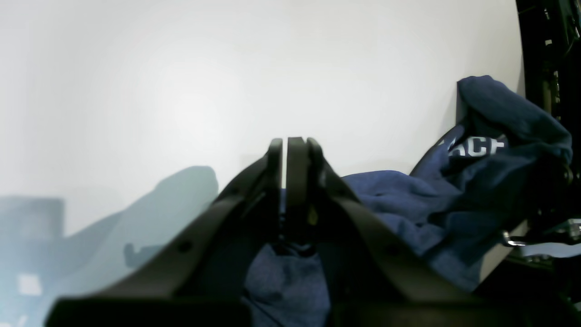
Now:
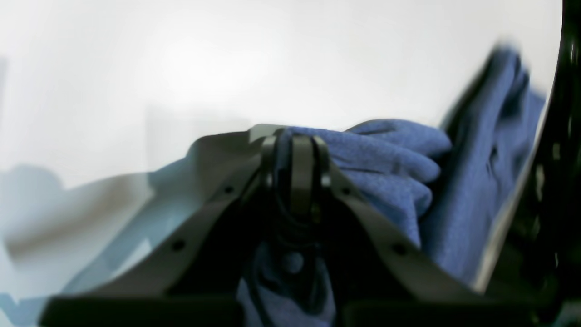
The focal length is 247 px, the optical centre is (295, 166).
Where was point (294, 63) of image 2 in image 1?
[145, 82]
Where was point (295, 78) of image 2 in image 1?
[152, 93]
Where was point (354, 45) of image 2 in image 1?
[201, 44]
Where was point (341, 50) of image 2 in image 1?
[189, 53]
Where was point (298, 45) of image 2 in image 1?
[143, 67]
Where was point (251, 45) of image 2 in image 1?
[99, 84]
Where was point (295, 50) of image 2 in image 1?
[142, 72]
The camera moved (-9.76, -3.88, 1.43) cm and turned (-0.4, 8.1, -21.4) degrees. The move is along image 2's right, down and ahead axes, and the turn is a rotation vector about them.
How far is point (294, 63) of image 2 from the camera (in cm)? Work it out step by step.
Same point in image 1: (145, 82)
Lens distortion: small
With the camera's turn undone = (145, 82) rotated by (0.4, -8.1, 21.4) degrees = (140, 12)
Disparity in x = 140 - 294 = -154 px
Pixels from centre = 140 - 295 = -155 px
Depth = (focal length * move right - pixels from centre * move ahead) / disparity = (247 * (-9.76) - (-155) * 1.43) / (-154) = (-2410.72 - (-221.65)) / (-154) = -2189.07 / (-154) = 14.2 cm
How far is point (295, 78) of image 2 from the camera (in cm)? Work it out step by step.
Same point in image 1: (152, 93)
Lens distortion: small
With the camera's turn undone = (152, 93) rotated by (0.4, -8.1, 21.4) degrees = (143, 26)
Disparity in x = 143 - 295 = -152 px
Pixels from centre = 143 - 295 = -152 px
Depth = (focal length * move right - pixels from centre * move ahead) / disparity = (247 * (-9.76) - (-152) * 1.43) / (-152) = (-2410.72 - (-217.36)) / (-152) = -2193.36 / (-152) = 14.4 cm
